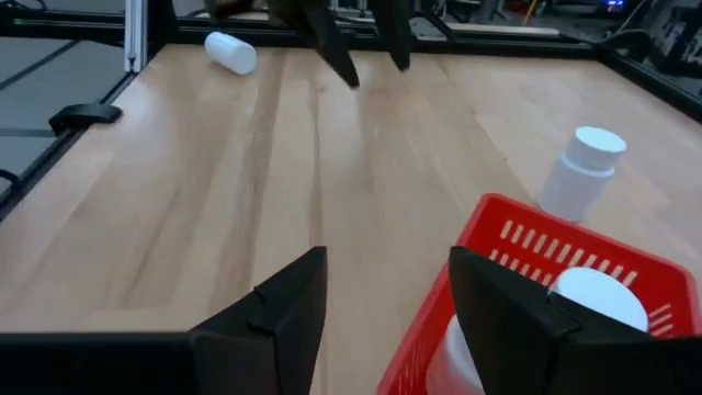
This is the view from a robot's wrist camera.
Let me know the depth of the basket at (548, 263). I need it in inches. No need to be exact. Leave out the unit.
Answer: 9
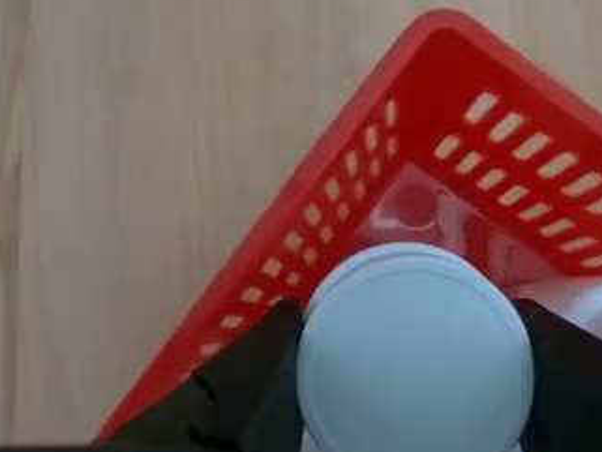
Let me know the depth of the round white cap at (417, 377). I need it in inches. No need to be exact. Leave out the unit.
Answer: 4
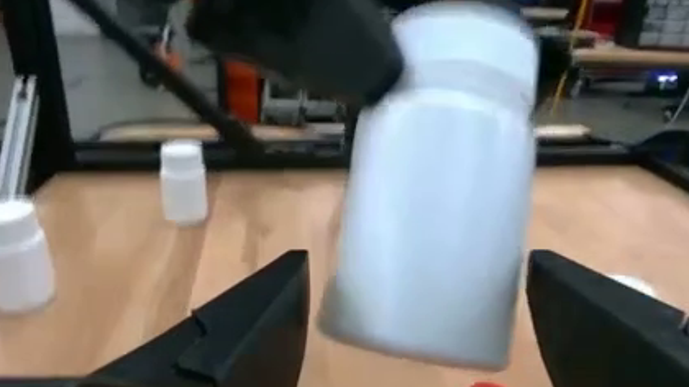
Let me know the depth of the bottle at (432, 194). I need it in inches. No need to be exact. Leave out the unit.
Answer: 4
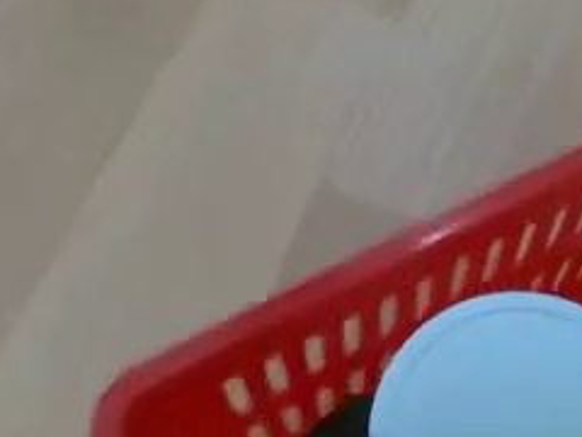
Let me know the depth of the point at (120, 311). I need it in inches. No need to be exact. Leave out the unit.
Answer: 7
